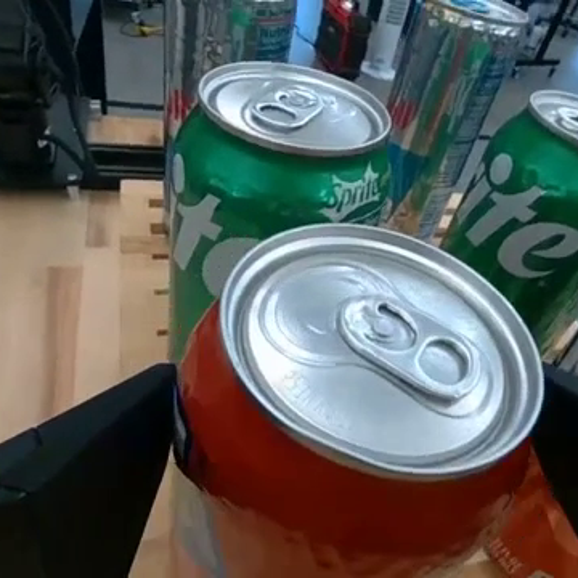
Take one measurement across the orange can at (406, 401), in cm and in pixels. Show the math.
True size ≈ 6.1 cm
Edge pixels: (175, 401), (541, 401)
Size in pixels = 541 - 175 = 366 px
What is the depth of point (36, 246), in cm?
50.3
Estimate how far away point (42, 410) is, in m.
0.381
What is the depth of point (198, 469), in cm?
8.7
